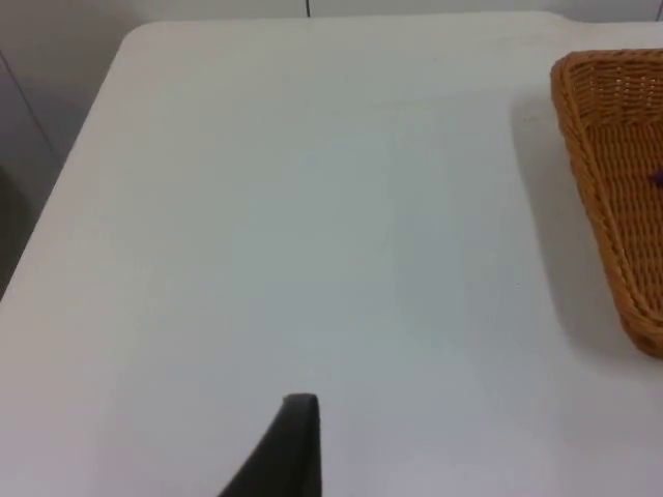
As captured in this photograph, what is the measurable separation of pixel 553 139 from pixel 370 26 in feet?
0.882

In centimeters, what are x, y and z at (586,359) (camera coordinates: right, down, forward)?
(17.2, 6.8, 43.8)

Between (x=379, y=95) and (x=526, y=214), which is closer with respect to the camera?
(x=526, y=214)

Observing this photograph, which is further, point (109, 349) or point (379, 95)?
point (379, 95)

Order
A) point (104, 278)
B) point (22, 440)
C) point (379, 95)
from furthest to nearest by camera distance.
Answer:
point (379, 95) > point (104, 278) > point (22, 440)

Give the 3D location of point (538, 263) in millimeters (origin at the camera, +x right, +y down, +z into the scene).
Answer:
(157, 3, 494)

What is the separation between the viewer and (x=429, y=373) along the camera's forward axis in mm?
435

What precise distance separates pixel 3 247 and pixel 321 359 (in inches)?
29.05

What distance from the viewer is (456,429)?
1.336 feet

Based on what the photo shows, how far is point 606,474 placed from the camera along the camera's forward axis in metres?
0.386

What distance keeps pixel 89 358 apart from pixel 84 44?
1.613 feet

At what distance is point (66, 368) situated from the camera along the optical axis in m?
0.447

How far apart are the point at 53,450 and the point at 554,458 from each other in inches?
12.33

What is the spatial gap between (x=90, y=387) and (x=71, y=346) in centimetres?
4.1

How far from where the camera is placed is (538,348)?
0.445 meters

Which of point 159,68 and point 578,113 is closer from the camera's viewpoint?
point 578,113

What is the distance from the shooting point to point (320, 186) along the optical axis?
561 mm

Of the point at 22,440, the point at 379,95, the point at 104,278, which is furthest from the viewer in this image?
the point at 379,95

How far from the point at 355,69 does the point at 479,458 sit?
43.9cm

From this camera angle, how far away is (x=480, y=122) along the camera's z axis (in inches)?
24.11

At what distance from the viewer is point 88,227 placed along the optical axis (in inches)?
21.19

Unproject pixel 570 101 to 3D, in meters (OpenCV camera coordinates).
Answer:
(0.195, -0.132, 0.533)

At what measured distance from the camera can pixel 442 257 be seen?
502mm
